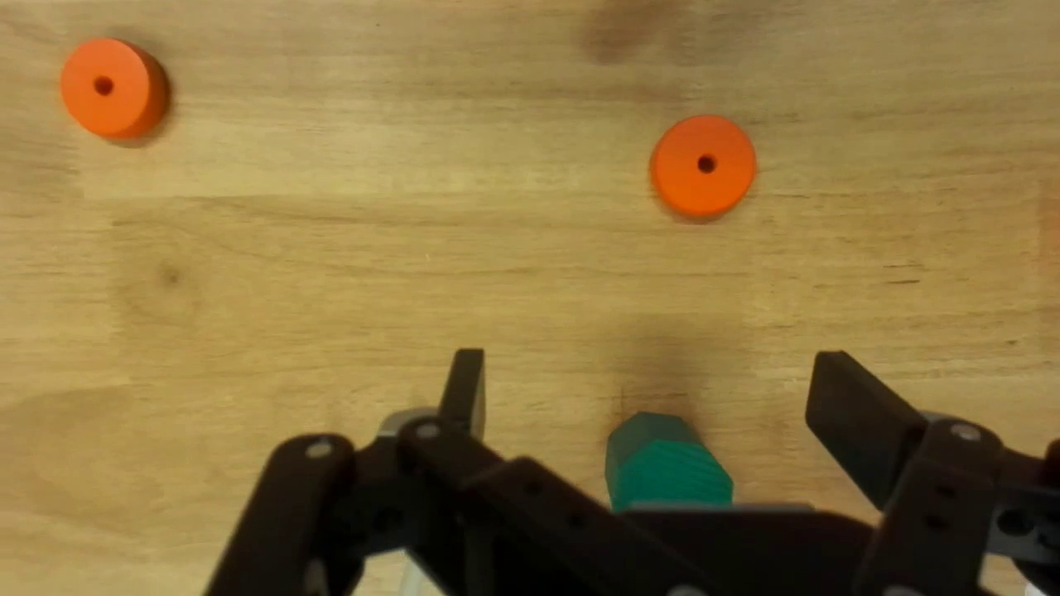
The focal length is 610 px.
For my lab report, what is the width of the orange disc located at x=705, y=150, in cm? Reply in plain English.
About 3.7 centimetres across.

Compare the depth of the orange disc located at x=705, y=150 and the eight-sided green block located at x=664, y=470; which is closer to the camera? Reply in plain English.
The eight-sided green block, I think.

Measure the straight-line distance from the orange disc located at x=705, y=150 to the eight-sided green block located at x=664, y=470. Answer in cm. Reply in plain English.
I get 11.5 centimetres.

